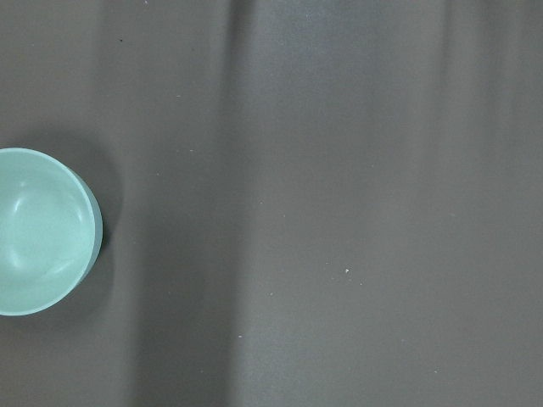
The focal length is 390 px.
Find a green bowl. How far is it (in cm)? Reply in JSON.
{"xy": [42, 231], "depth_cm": 36.5}
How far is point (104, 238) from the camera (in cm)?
36.8
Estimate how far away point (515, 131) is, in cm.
36.1
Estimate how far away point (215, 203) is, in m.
0.366
